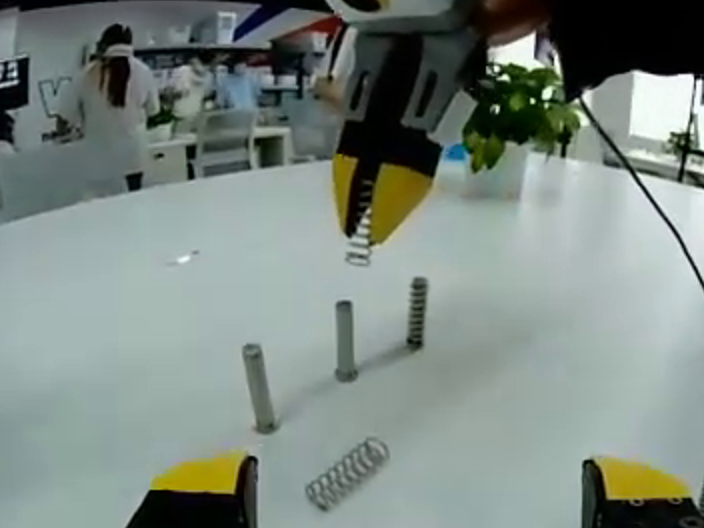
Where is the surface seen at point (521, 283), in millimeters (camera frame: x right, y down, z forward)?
(192, 22, 456)

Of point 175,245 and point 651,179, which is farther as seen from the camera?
point 651,179

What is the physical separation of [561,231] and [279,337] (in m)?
0.52

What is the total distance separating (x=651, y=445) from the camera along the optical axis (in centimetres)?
20.5

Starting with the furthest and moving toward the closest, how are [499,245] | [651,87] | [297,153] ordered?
1. [651,87]
2. [297,153]
3. [499,245]

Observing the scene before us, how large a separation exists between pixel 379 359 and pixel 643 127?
485.6 cm

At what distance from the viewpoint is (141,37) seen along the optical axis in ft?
14.18

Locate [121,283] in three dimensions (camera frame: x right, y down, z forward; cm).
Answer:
(-28.7, 2.2, 46.7)

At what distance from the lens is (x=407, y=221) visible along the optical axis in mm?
692

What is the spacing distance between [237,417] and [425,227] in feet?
1.56

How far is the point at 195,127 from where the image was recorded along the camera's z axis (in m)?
3.07

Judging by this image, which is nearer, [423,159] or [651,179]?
[423,159]

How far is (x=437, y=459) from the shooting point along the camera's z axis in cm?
22.4

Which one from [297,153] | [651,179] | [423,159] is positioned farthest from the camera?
[297,153]

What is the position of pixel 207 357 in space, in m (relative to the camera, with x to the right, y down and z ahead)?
(-0.120, 0.074, 0.327)

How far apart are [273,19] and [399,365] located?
231.55 inches

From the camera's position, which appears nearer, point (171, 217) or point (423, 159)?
point (423, 159)

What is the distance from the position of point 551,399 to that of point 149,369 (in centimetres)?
30.8

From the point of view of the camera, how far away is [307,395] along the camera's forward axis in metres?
0.28

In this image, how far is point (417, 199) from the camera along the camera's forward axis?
0.23m

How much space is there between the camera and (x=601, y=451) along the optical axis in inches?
8.30

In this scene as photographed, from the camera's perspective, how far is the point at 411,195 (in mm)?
225

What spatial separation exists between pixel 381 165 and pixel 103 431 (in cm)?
25.5
